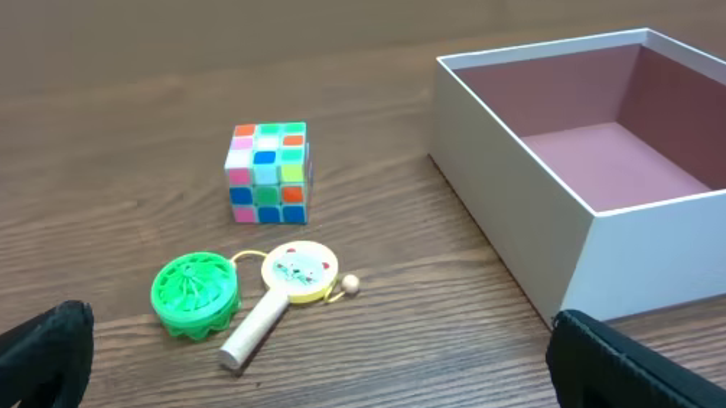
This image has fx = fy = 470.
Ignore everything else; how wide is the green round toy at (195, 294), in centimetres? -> About 5.1 centimetres.
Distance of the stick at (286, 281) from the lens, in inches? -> About 11.8 inches.
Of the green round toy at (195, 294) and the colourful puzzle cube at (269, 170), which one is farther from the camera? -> The colourful puzzle cube.
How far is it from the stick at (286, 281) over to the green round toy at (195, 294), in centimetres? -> About 5.6 centimetres.
